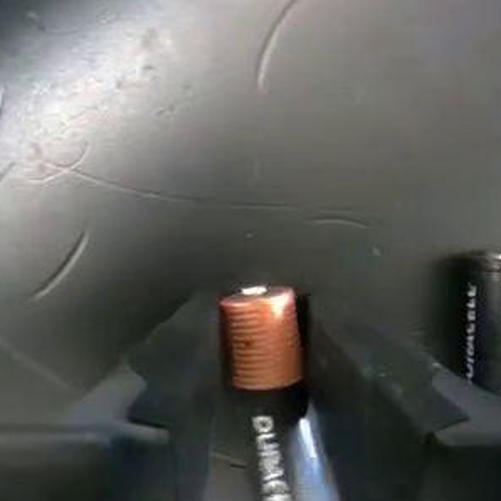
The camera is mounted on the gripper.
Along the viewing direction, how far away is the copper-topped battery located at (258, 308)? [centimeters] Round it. It's about 9 cm away.
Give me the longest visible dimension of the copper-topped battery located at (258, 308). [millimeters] 17 mm.
